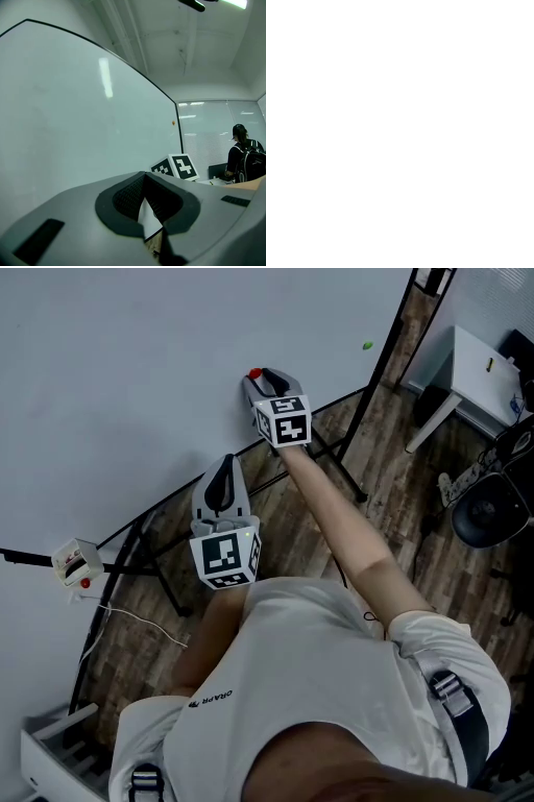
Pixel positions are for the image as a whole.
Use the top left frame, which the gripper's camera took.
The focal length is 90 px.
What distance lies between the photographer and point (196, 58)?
1491mm

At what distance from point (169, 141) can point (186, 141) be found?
1.305 meters

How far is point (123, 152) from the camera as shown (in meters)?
0.288

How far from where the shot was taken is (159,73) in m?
2.043

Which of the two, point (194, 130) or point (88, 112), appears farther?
point (194, 130)

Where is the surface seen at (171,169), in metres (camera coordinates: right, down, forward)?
(0.071, 0.071, 0.148)

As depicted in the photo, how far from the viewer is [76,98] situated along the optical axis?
0.729 ft

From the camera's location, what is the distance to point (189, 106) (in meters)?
1.618

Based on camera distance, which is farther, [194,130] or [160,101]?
[194,130]

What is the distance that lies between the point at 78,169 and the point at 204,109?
86.75 inches

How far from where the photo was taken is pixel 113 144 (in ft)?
0.892

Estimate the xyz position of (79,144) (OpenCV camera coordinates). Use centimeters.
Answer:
(-13.9, 3.1, 20.9)

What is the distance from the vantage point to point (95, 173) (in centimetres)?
21.8

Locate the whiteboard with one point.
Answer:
(45, 127)

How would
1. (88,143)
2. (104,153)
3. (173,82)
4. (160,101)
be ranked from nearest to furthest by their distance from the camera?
1. (88,143)
2. (104,153)
3. (160,101)
4. (173,82)

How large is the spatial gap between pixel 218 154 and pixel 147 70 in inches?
104.34

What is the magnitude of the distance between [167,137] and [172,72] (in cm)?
237.7

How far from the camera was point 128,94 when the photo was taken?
14.26 inches
